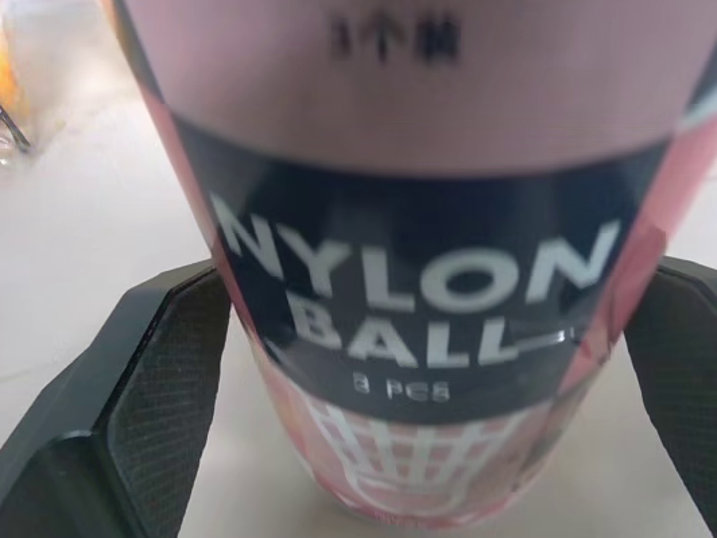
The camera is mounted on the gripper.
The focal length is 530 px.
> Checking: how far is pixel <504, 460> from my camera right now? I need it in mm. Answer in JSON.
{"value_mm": 74}
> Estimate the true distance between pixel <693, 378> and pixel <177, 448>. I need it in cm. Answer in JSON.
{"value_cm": 6.8}
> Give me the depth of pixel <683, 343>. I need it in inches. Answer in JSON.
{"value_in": 2.8}
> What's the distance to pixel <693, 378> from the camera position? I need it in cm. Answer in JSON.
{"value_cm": 6.8}
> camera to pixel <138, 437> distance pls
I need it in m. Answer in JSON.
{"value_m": 0.061}
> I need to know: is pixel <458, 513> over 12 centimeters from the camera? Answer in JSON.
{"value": false}
